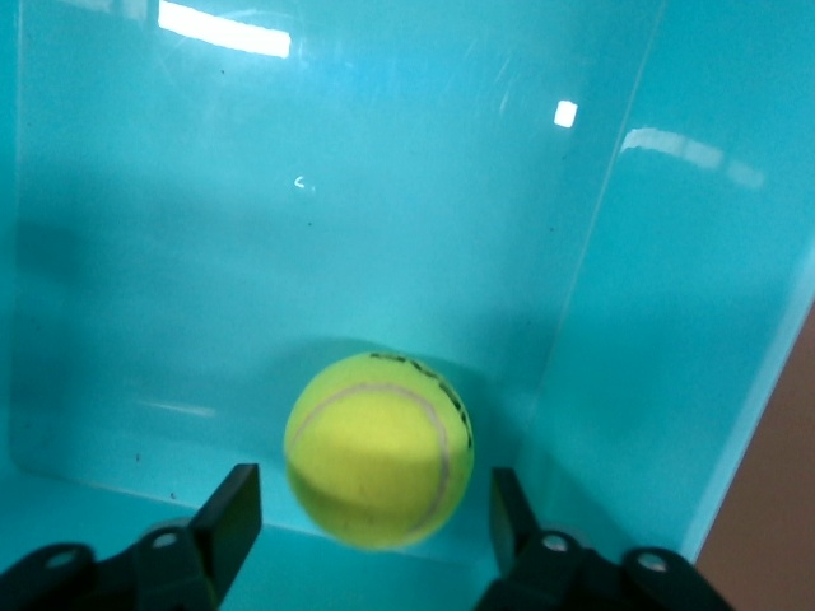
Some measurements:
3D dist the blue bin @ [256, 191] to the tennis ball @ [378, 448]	0.105 m
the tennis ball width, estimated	0.061 m
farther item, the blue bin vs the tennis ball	the blue bin
